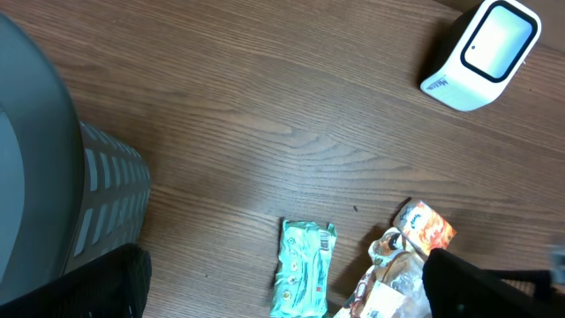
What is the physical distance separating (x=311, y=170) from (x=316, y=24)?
0.207m

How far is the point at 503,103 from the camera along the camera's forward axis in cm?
44.9

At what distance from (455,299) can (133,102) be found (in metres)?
0.390

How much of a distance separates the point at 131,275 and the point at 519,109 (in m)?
0.571

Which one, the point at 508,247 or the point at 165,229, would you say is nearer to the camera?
the point at 165,229

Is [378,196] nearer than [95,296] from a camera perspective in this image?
No

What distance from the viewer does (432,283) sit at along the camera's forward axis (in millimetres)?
91

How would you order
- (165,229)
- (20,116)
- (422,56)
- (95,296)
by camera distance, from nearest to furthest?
(95,296) → (20,116) → (165,229) → (422,56)

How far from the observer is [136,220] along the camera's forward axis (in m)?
0.308

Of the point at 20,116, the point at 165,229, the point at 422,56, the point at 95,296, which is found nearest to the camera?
the point at 95,296

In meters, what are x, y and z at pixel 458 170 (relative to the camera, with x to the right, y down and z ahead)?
(0.266, 0.015, 0.433)

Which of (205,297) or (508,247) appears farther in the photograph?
(508,247)

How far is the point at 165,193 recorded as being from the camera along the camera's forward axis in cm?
36.8

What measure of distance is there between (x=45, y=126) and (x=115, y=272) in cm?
5.7

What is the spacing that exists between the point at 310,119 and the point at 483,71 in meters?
0.232

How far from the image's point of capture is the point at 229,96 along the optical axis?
1.261ft

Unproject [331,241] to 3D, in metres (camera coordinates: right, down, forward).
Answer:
(0.062, 0.106, 0.373)

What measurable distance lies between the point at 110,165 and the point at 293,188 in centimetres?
24.5

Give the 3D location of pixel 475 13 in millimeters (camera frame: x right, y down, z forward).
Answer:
(239, -183, 354)

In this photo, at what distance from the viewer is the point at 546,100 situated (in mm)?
461

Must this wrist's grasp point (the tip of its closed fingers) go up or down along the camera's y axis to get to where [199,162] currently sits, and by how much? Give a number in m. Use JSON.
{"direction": "up", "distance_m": 0.031}

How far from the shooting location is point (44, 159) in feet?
0.316

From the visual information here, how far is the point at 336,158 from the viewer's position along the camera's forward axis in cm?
40.4

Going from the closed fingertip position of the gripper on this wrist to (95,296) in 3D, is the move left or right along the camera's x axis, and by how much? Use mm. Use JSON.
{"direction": "left", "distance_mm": 47}

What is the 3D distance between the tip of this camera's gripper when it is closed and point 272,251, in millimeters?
305

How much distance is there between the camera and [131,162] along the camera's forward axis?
25.9 cm

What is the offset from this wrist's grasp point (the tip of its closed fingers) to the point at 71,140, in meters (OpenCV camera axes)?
(-0.075, -0.041, 0.006)
